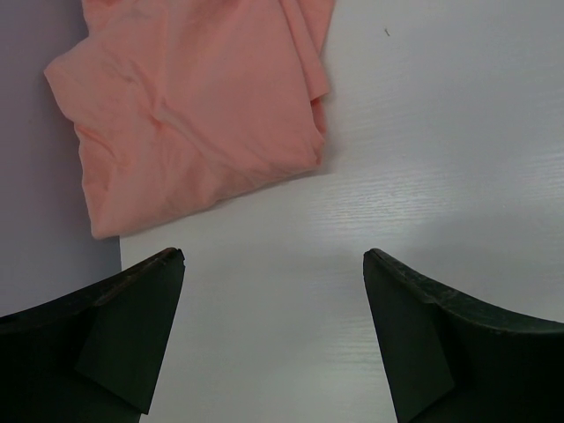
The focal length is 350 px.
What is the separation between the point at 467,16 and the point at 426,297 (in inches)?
9.04

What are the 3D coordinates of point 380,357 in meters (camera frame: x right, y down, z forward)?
(0.069, 0.101, 0.247)

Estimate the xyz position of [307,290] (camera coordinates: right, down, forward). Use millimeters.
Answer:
(18, 58, 269)

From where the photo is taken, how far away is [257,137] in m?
0.250

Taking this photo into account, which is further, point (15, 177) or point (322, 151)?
point (15, 177)

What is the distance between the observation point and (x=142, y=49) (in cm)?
29.6

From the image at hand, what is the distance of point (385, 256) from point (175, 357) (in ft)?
0.852

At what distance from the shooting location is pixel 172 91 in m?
0.289

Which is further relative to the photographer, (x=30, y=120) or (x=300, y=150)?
(x=30, y=120)

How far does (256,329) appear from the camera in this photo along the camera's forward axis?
285mm

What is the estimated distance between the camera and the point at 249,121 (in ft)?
0.826

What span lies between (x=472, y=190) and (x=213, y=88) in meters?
0.202

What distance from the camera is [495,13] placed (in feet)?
0.738

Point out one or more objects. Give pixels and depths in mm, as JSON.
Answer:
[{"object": "pink t-shirt", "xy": [194, 115], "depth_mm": 276}]

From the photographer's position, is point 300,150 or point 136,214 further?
point 136,214

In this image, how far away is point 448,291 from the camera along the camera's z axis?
93 millimetres

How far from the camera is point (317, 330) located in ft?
0.870

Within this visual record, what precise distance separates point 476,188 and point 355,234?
0.086 metres
